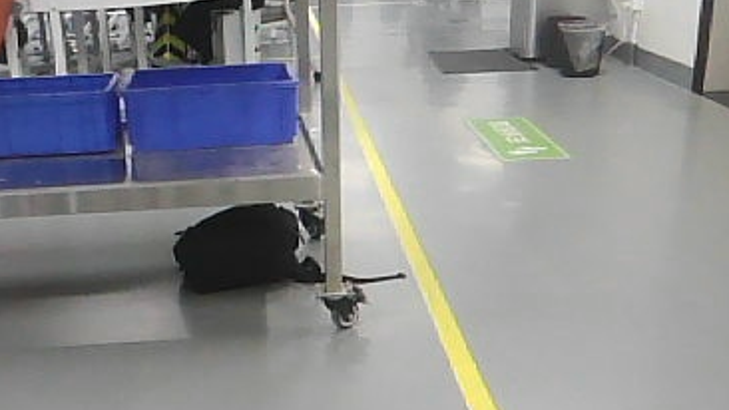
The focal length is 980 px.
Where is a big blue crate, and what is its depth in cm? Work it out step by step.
Position in the image: (216, 106)
Endpoints: (127, 111), (298, 103)
Size in the image = √((298 - 127)² + (111 - 103)²) = 171 px
Physical size ≈ 43.8 cm
Distance = focal length × physical size / size in the image = 980 × 43.8 / 171 = 251.0 cm
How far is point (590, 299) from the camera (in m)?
2.435
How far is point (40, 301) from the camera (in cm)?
255.2
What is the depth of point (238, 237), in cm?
257.3
